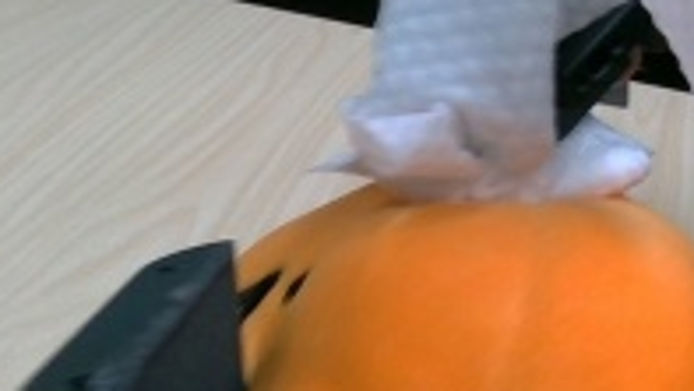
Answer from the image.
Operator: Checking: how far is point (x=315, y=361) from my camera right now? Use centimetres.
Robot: 9.0
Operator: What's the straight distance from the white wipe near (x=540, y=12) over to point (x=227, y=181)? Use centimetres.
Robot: 24.0
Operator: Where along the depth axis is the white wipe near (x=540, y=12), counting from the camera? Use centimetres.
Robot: 10.3
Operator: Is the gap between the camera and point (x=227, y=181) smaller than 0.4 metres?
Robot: yes
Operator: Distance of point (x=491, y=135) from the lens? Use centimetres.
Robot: 11.2
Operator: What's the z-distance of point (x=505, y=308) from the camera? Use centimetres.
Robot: 8.6
